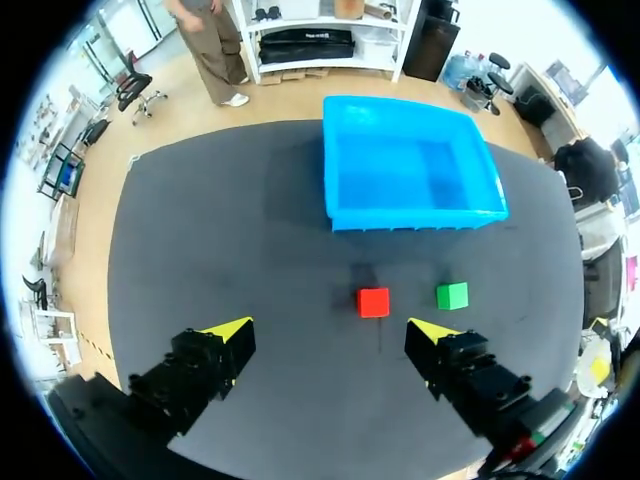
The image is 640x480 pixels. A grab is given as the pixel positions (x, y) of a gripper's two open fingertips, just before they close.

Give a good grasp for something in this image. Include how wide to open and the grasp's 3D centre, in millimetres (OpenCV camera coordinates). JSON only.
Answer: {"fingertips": [[443, 316], [455, 276]], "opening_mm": 55, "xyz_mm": [153, 66, 231]}

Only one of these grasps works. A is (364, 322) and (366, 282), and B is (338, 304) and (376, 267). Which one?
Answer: A

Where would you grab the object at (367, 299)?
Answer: [[348, 303], [391, 301]]

